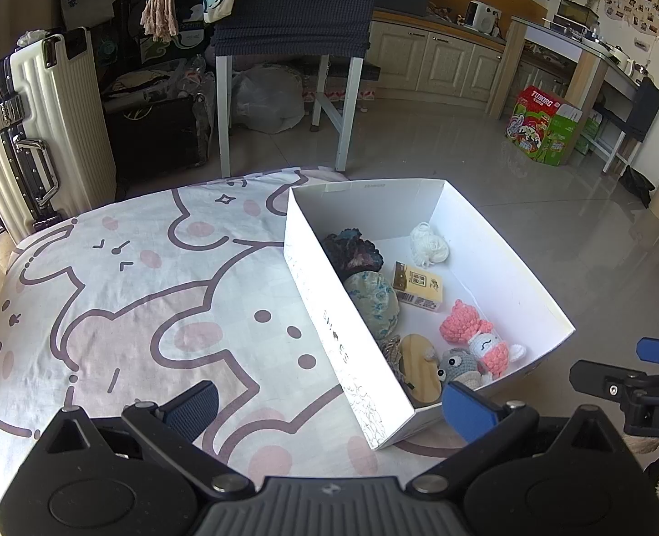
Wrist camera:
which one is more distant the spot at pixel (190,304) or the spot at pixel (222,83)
the spot at pixel (222,83)
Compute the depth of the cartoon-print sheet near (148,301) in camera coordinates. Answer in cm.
41.0 centimetres
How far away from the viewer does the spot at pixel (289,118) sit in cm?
115.3 centimetres
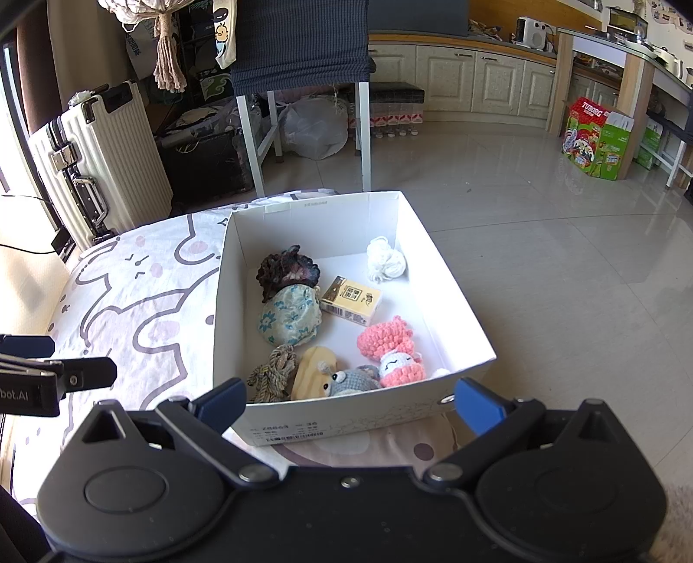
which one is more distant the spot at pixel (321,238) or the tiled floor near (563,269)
the tiled floor near (563,269)
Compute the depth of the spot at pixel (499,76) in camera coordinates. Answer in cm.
140.0 centimetres
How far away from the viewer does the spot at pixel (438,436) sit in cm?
32.2 centimetres
